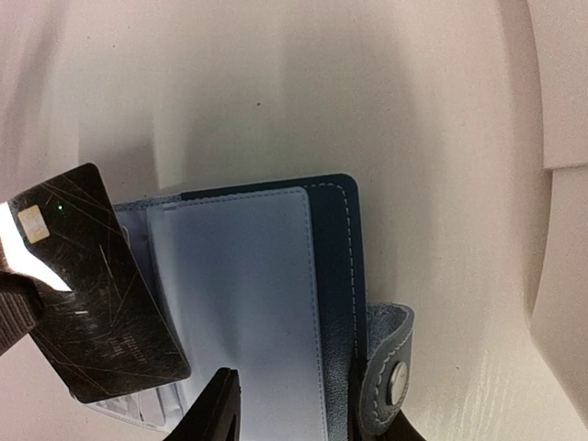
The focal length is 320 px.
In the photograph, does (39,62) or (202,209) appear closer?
(202,209)

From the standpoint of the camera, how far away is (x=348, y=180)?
0.089 metres

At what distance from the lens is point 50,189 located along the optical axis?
0.080 m

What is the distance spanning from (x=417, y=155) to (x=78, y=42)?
0.172 meters

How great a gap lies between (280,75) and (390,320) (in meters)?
0.086

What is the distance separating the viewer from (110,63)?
11.8 cm

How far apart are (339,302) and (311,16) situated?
97 mm

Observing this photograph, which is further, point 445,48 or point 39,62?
point 39,62

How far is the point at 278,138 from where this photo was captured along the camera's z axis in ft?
0.332

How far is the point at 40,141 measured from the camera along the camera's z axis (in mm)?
133

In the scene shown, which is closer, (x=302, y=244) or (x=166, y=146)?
(x=302, y=244)

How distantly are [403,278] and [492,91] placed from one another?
0.228 ft

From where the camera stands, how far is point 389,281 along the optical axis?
95 mm

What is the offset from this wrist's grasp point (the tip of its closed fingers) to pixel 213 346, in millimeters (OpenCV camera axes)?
(-26, -7, 13)

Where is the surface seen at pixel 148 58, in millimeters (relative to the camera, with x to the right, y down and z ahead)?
(-59, -69, 113)

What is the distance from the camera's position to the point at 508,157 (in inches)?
3.29

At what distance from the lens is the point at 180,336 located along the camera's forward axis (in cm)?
10.9

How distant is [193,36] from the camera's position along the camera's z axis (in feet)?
0.351

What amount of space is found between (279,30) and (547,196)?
109 mm

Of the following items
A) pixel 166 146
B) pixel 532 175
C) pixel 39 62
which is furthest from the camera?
pixel 39 62

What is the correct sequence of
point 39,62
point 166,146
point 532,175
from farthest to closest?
point 39,62 → point 166,146 → point 532,175

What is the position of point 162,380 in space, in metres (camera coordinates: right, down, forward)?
(-0.047, 0.060, 0.103)

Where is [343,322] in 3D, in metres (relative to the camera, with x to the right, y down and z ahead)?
(0.016, 0.030, 0.089)

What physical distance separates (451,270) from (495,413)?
65 millimetres

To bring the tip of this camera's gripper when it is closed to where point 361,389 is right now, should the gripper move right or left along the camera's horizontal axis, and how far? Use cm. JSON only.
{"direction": "right", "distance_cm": 1.9}

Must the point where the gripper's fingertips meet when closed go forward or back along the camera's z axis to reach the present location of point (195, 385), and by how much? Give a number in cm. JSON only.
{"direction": "forward", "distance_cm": 1.8}

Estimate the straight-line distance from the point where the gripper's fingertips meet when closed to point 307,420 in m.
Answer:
0.021
